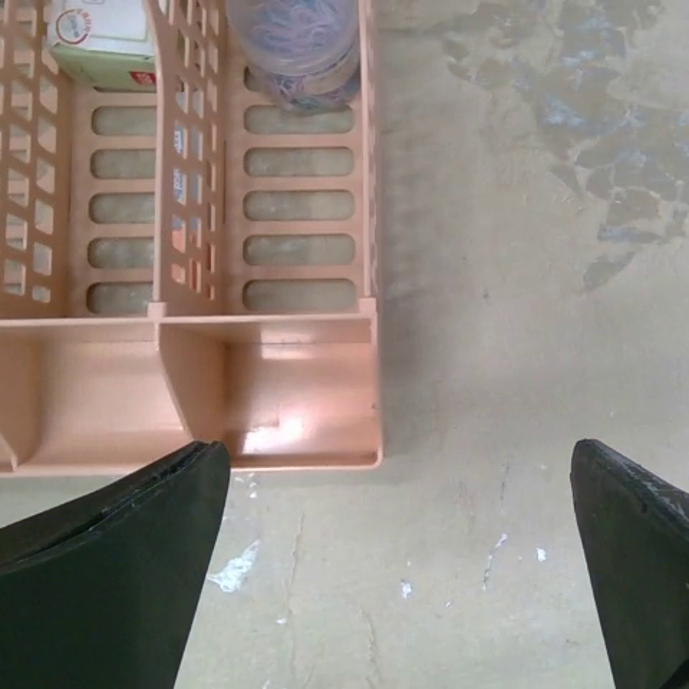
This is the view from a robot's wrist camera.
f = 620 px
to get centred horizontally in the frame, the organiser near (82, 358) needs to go right.
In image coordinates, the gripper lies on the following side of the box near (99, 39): right.
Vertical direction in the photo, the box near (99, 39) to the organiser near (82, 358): down.
